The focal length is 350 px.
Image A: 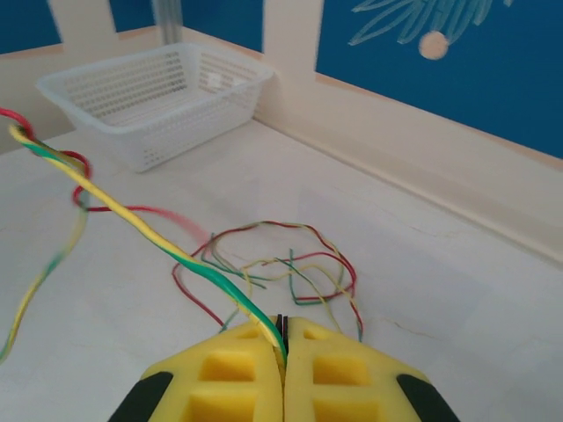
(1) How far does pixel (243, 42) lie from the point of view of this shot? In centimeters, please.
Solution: 68.3
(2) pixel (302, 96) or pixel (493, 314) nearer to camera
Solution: pixel (493, 314)
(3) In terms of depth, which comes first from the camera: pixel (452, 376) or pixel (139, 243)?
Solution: pixel (452, 376)
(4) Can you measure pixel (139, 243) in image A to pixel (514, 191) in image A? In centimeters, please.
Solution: 52.2
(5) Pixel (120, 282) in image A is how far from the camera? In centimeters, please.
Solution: 40.6
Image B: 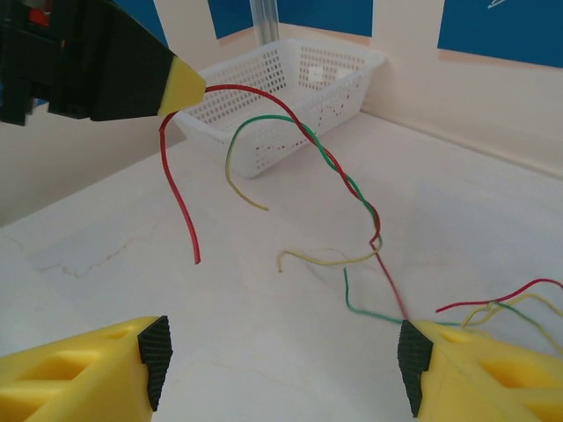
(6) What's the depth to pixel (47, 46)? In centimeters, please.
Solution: 14.3
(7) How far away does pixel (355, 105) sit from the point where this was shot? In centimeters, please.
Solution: 62.6
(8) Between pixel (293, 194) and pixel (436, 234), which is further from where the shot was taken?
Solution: pixel (293, 194)
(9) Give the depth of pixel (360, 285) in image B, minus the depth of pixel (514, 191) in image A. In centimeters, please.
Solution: -10.8
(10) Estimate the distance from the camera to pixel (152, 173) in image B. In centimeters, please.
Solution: 59.8
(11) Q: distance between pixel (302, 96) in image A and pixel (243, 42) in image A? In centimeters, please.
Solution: 16.7
